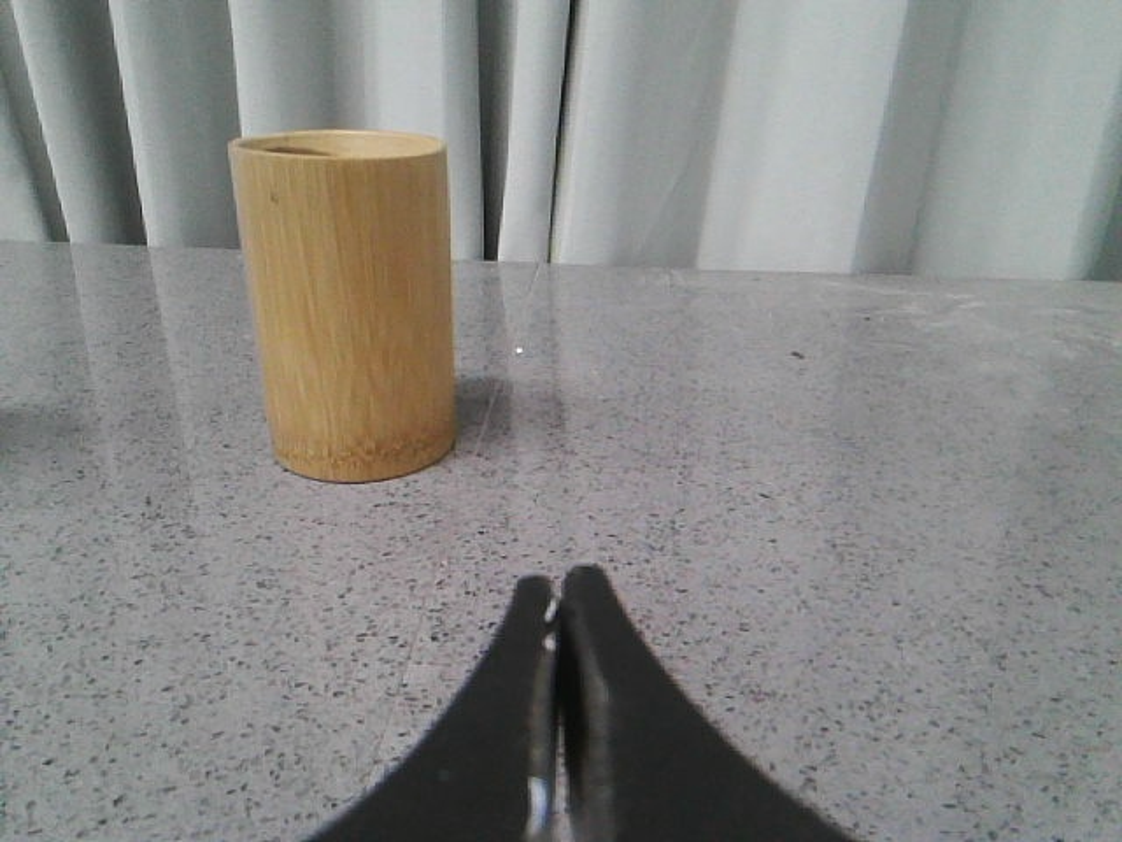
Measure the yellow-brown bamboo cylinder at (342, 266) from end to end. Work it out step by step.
Real span ≈ 14.6 cm
Edges: (337, 131), (351, 480)
Span in the image = √((351 - 337)² + (480 - 131)²) = 349 px
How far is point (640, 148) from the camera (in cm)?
65.8
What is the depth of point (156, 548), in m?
0.304
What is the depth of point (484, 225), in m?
0.692
